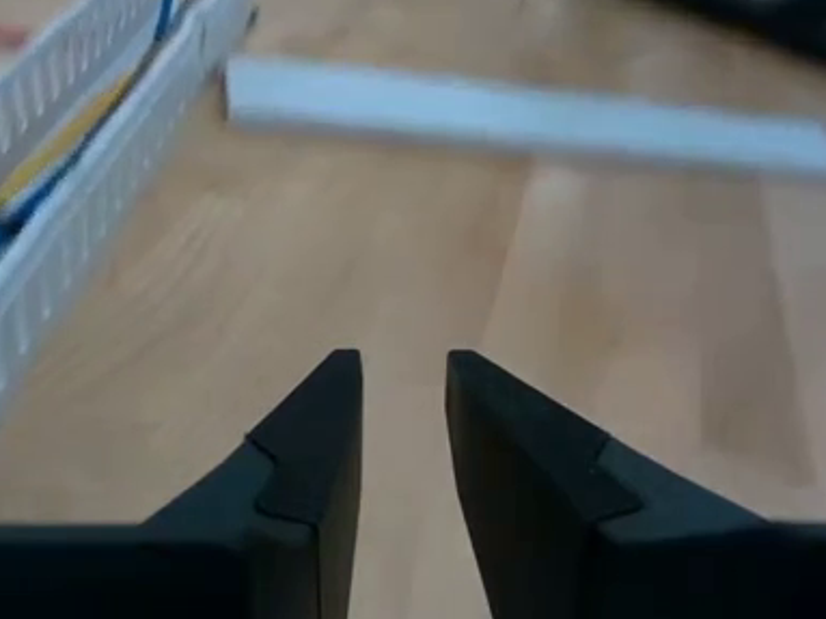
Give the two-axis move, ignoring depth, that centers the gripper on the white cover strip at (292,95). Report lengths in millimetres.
Left: 40 mm, then up: 14 mm
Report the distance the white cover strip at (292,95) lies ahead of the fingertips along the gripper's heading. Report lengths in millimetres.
267 mm
